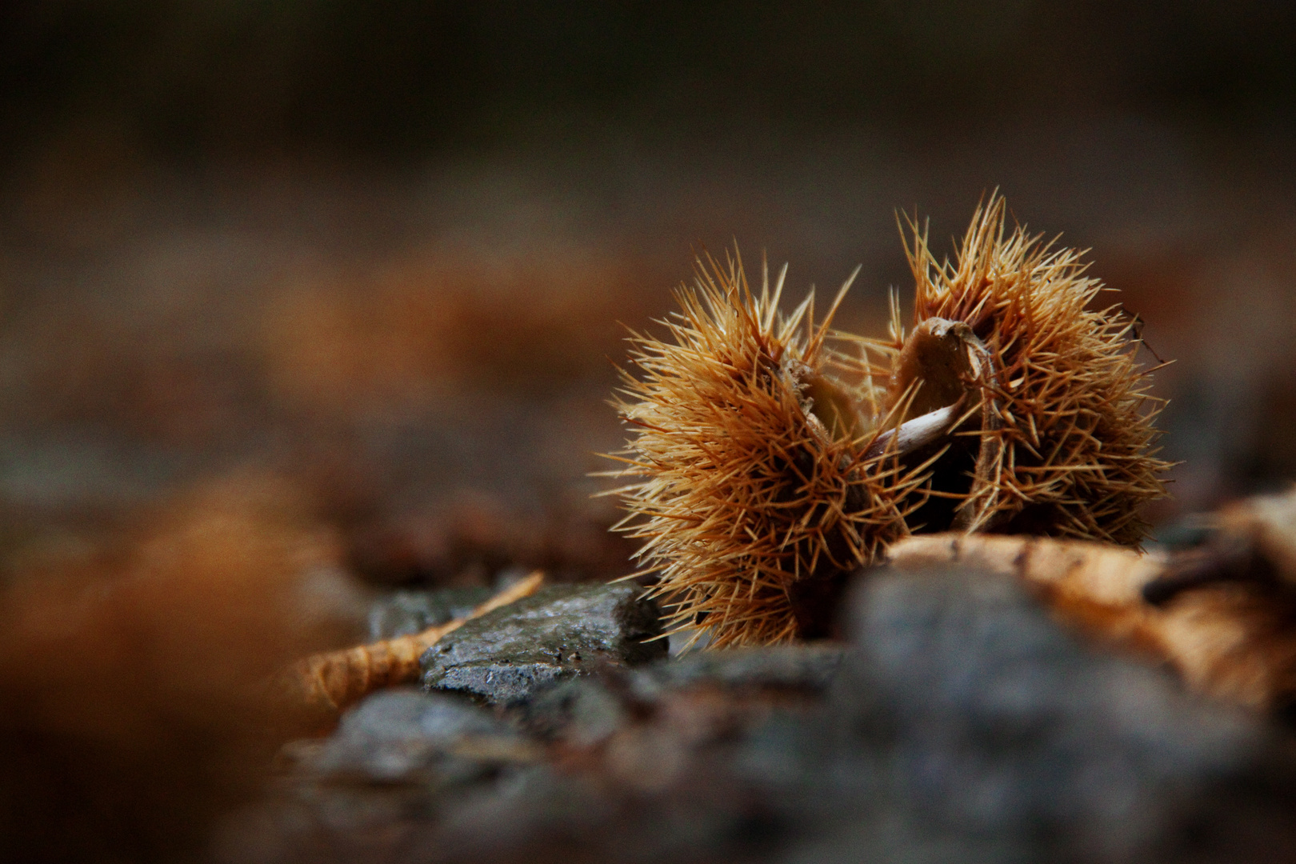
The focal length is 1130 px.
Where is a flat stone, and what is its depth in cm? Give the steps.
Position in the image: (545, 642)
Edge pixels: (426, 673), (658, 613)
Apparent span = √((658 − 426)² + (673 − 613)²) = 240 px
True span ≈ 3.2 cm
Depth = focal length × true span ÷ apparent span = 1130 × 3.2 ÷ 240 = 15.1 cm
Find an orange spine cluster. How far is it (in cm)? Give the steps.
Position in the image: (873, 449)
Edge pixels: (616, 491), (1137, 363)
Apparent span = √((1137 − 616)² + (491 − 363)²) = 536 px
True span ≈ 6.3 cm
Depth = focal length × true span ÷ apparent span = 1130 × 6.3 ÷ 536 = 13.3 cm
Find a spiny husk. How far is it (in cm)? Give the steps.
Position in the image: (750, 462)
Edge pixels: (726, 265), (777, 642)
Apparent span = √((777 − 726)² + (642 − 265)²) = 380 px
True span ≈ 4.5 cm
Depth = focal length × true span ÷ apparent span = 1130 × 4.5 ÷ 380 = 13.4 cm
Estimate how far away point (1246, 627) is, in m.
0.090
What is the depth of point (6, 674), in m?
0.095
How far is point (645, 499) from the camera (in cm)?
14.0
